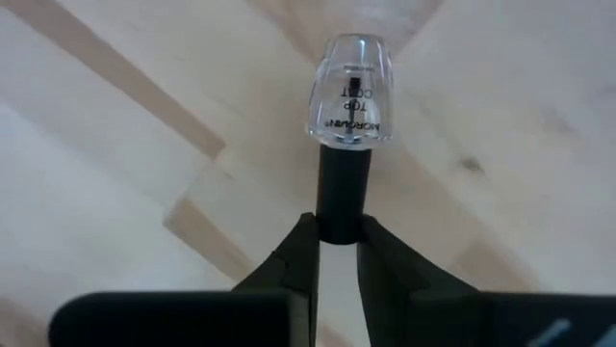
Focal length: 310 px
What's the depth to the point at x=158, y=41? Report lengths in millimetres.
Approximately 109 mm.

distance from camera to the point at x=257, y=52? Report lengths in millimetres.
The camera is 109 mm from the point at x=257, y=52.

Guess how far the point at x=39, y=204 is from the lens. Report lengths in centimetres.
Roughly 12.4 cm.

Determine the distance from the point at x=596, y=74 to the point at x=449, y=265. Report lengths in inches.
They're about 3.3 in apart.

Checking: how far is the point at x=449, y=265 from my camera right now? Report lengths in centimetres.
It's about 12.4 cm away.

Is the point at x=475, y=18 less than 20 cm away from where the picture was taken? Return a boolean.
True

